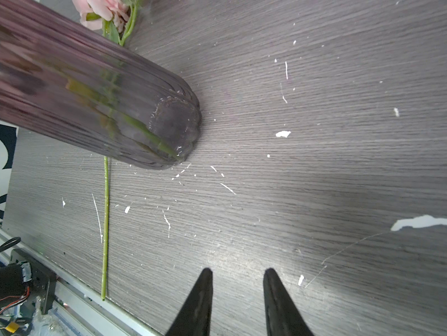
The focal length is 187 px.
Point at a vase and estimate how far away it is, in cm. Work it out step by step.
Pixel: (104, 98)
Opposite edges: (66, 142), (100, 36)
Size in the image = sqrt((100 - 66)^2 + (142 - 36)^2) = 111 px
Physical size ≈ 8.2 cm
Distance = focal length * physical size / size in the image = 187 * 8.2 / 111 = 13.8 cm
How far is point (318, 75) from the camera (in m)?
0.161
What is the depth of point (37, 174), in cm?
42.0
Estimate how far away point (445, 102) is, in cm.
12.3
